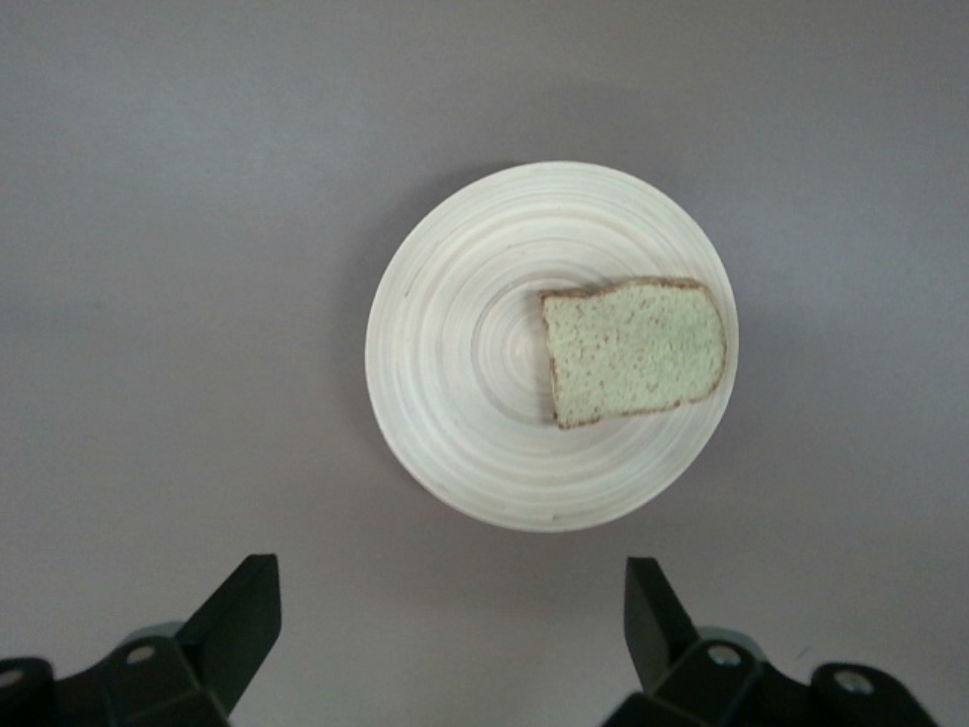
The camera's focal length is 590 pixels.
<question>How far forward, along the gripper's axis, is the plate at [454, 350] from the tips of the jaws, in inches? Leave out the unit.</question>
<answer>12.9</answer>
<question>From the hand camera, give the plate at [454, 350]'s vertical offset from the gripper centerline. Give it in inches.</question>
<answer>up by 2.0</answer>
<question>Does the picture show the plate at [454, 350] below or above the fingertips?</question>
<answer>above</answer>
